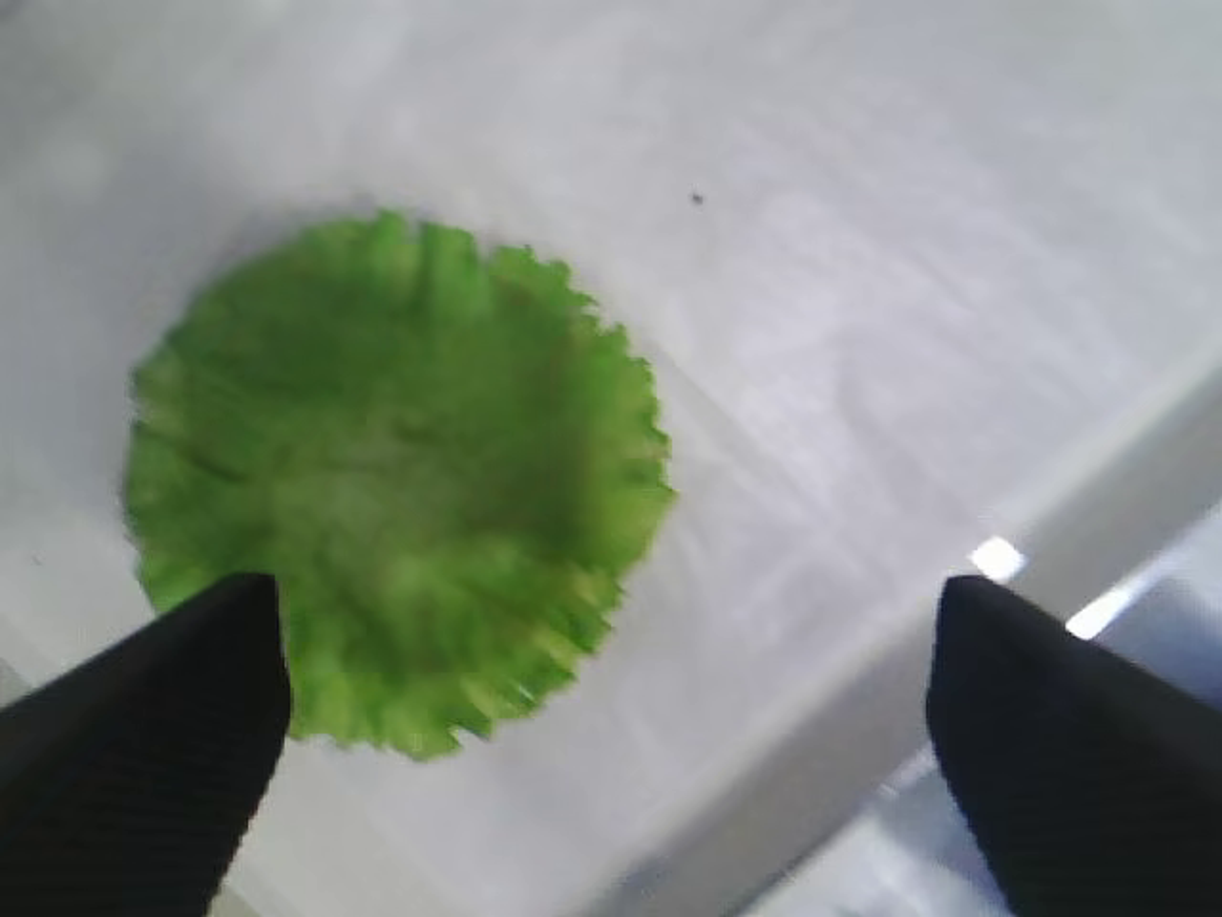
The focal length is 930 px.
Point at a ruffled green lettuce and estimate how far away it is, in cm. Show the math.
Pixel: (396, 421)
Edge pixels: (206, 292), (590, 650)
Apparent span = √((590 - 206)² + (650 - 292)²) = 525 px
True span ≈ 11.3 cm
Distance = focal length · true span / apparent span = 930 · 11.3 / 525 = 20.0 cm
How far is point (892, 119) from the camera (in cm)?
20.9
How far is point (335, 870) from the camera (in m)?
0.227
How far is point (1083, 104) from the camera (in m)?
0.208
